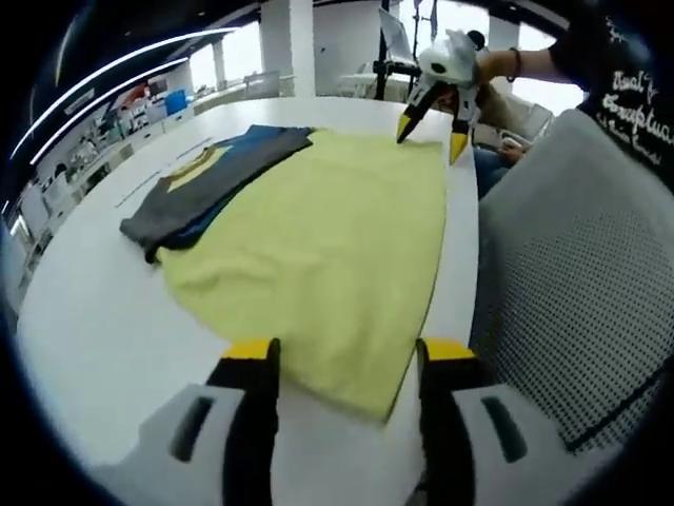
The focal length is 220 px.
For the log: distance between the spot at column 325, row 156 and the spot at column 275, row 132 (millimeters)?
~152 mm.

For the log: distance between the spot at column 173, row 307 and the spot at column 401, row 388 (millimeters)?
~178 mm.

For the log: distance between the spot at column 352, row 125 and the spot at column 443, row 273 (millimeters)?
~358 mm.

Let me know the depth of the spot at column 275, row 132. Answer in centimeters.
~36.1 cm.

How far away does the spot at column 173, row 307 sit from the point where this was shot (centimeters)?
~13.6 cm.

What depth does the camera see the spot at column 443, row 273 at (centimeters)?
~15.9 cm.

